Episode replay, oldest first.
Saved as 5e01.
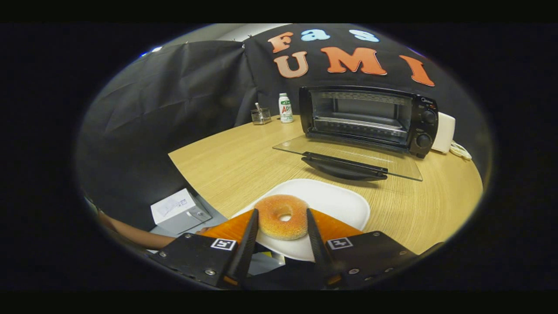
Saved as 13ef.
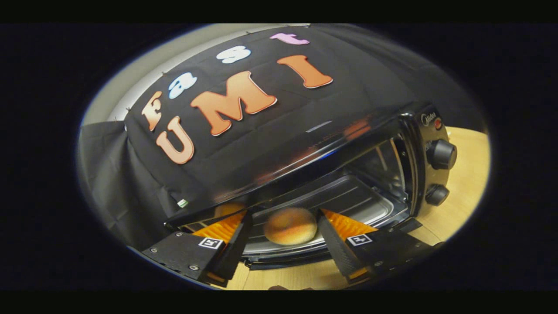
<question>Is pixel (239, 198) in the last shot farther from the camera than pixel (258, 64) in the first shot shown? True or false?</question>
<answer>False</answer>
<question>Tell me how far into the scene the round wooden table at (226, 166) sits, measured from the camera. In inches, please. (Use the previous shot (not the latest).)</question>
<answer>13.7</answer>
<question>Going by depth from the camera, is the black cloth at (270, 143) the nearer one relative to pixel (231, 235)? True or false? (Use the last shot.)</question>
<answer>False</answer>
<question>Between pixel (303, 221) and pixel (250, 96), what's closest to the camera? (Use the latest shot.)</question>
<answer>pixel (303, 221)</answer>
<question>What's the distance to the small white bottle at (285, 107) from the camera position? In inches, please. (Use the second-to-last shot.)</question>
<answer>25.6</answer>
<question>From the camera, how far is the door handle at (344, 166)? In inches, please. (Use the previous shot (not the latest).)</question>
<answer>7.8</answer>
